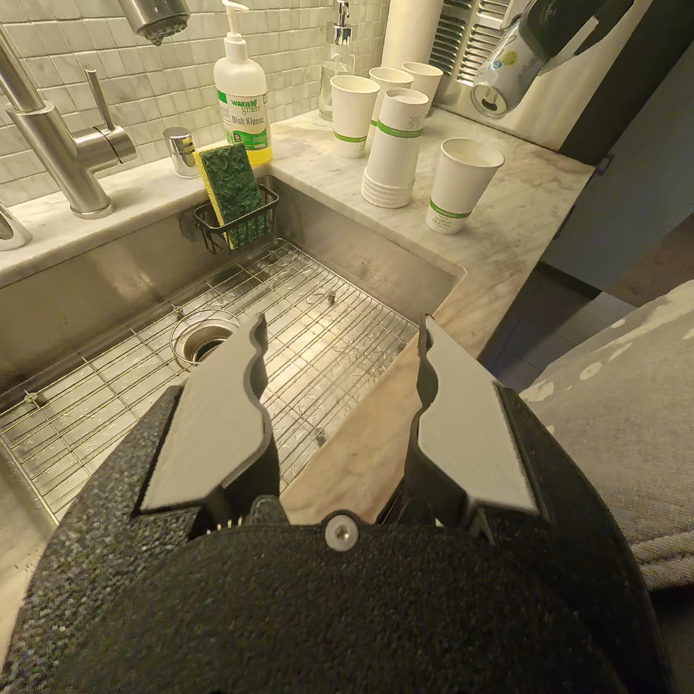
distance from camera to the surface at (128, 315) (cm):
50.6
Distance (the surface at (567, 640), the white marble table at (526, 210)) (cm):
66.8
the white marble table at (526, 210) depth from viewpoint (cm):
55.2
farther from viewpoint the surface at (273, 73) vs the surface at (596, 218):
surface at (596, 218)
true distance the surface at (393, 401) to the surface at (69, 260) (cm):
46.3
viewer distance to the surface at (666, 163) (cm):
126.2
